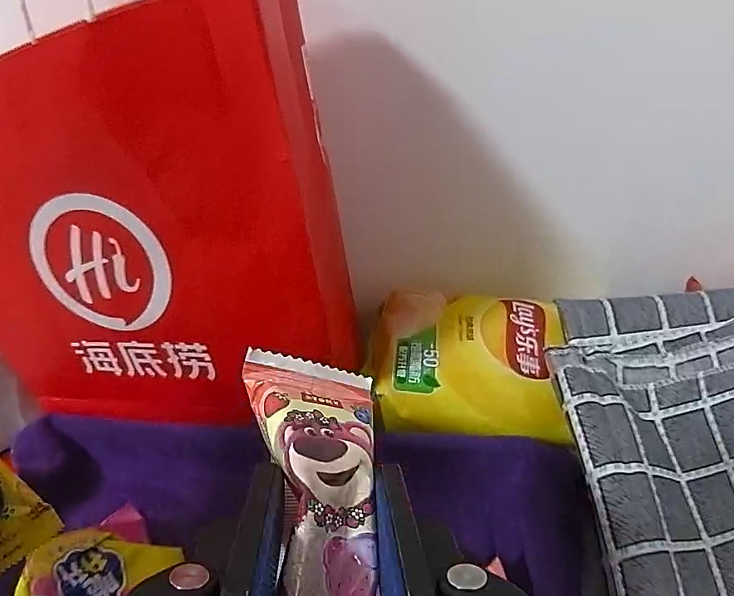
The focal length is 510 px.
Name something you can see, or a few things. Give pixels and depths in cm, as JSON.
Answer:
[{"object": "checked cloth", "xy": [716, 449], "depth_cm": 24.6}, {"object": "bear lolly", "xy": [318, 532], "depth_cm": 9.8}]

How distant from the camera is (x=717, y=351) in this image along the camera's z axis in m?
0.276

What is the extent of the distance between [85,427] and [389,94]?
0.967ft

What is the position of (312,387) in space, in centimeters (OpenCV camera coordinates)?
(-1.4, 2.4, 13.3)

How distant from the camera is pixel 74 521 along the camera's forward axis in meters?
0.271

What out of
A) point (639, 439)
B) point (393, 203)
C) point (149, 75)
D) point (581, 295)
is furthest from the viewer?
point (581, 295)

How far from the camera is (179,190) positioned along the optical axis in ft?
0.658

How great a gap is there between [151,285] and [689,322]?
1.065 ft

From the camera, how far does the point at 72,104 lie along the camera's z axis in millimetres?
175

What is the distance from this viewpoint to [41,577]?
0.585ft

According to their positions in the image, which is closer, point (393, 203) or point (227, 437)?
point (227, 437)

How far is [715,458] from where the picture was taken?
0.796ft

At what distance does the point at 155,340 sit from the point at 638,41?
13.51 inches

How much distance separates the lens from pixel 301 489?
105 millimetres

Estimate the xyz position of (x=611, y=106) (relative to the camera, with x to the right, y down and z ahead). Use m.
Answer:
(0.161, -0.128, 0.293)

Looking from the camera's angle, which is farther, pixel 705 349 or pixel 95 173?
pixel 705 349

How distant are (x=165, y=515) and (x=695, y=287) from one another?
1.392ft

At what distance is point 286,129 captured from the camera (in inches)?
7.14
